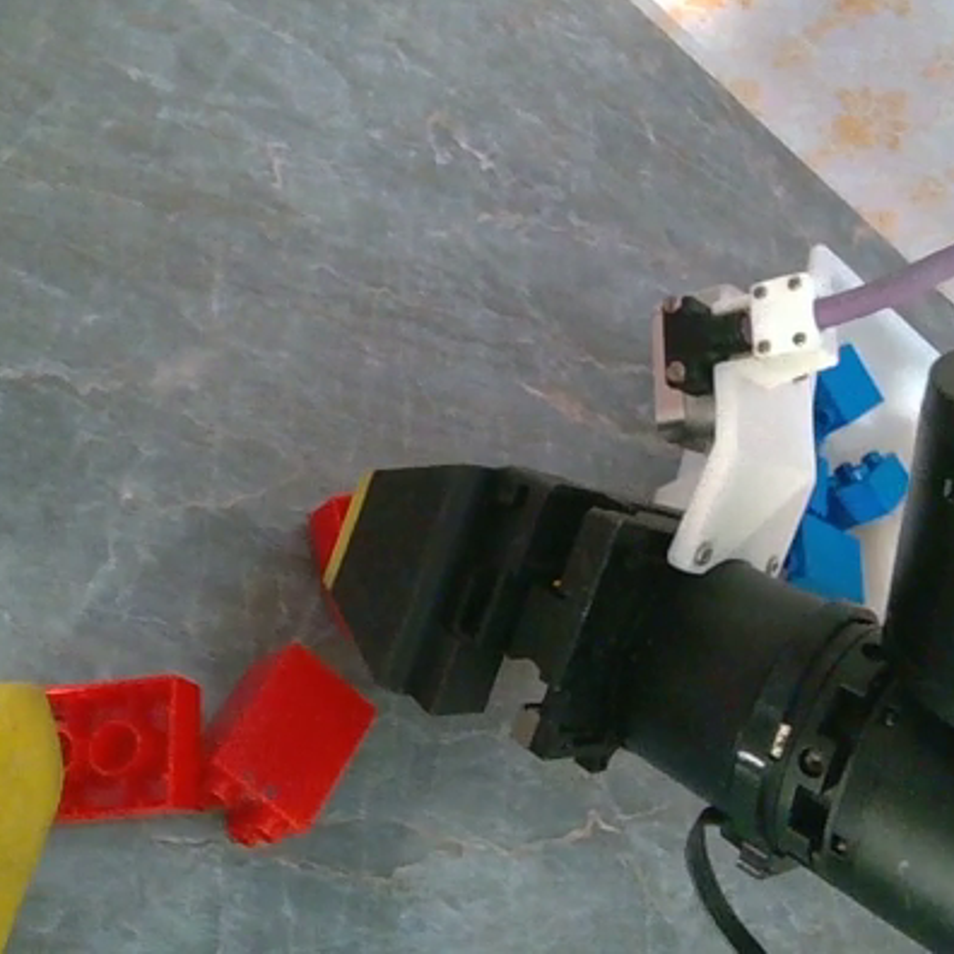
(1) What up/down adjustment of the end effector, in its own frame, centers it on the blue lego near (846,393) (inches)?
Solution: down 4.5 in
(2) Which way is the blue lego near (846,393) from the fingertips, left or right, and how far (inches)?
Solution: right 5.7 in
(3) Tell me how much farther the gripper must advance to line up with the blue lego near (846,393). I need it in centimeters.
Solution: about 30.4 cm
